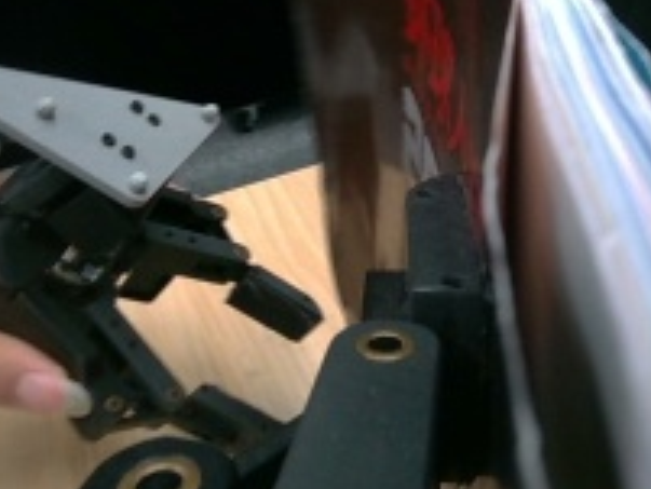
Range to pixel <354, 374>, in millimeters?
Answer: Roughly 71 millimeters
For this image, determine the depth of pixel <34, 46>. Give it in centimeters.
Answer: Roughly 133.7 centimeters
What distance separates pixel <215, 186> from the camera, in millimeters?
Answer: Roughly 1592 millimeters
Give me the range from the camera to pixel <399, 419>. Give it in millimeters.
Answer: Roughly 65 millimeters
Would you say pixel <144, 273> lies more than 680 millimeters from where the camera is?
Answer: No
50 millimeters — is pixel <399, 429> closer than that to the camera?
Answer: No
